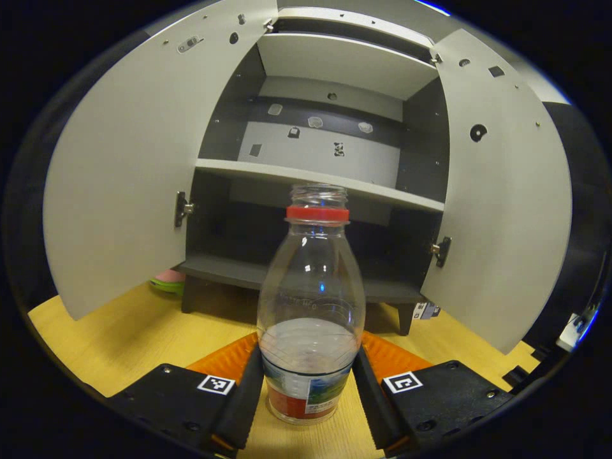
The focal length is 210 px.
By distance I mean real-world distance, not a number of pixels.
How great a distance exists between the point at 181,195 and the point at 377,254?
55.1 centimetres

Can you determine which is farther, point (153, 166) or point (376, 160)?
point (376, 160)

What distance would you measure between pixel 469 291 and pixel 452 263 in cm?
7.2

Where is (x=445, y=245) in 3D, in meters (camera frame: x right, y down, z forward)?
(0.256, 0.033, 0.310)

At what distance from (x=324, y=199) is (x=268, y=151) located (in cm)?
53.6

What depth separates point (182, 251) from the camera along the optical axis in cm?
30.8

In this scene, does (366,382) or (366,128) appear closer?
(366,382)

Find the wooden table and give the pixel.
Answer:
(116, 337)

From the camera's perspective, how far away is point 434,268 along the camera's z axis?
0.331m

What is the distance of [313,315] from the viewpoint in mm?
82

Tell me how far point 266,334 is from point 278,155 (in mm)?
559

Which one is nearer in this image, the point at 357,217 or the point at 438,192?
the point at 438,192

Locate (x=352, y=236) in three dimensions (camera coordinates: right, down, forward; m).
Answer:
(0.139, 0.022, 0.591)

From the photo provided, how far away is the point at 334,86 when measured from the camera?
0.512 m

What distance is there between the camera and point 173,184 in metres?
0.243

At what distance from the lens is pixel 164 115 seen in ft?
0.544

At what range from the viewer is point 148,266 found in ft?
0.699

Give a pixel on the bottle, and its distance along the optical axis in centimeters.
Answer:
[310,305], 8.2 centimeters

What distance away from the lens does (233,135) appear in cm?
44.5

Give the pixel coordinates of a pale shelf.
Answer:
[306, 176]
